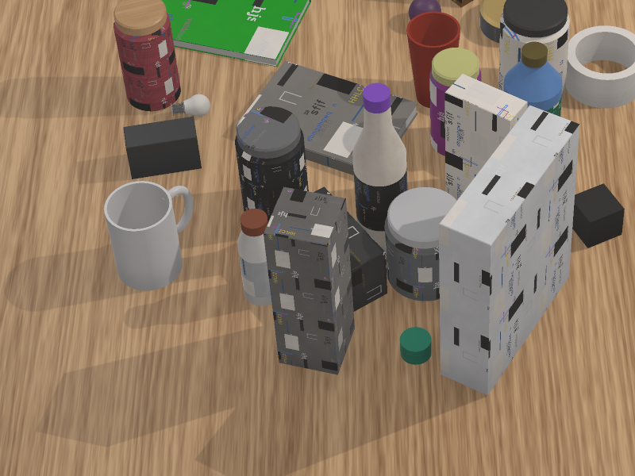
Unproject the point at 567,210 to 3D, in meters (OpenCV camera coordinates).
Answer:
(0.271, -0.030, 1.945)

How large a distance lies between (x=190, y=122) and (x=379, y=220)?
28.5 centimetres

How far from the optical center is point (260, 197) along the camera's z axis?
207.6cm

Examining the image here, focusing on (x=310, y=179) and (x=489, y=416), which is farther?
(x=310, y=179)

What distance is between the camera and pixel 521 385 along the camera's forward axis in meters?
1.95

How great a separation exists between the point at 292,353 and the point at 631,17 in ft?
2.30

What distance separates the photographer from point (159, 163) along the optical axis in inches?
85.80

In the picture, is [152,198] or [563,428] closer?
[563,428]

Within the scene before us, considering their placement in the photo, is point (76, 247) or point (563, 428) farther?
point (76, 247)

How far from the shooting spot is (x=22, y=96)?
7.551 feet

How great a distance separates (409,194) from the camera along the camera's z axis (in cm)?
200.5

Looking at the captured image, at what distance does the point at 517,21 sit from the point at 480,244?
459mm

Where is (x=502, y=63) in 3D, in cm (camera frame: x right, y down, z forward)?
(22.6, -21.3, 220.1)

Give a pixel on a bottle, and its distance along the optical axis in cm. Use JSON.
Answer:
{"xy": [254, 257], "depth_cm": 198.4}

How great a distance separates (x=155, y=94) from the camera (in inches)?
88.18

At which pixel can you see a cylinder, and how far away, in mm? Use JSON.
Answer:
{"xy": [415, 345], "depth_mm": 1967}

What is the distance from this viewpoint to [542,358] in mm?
1975

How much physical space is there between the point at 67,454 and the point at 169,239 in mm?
274

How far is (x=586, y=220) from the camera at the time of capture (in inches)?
80.73
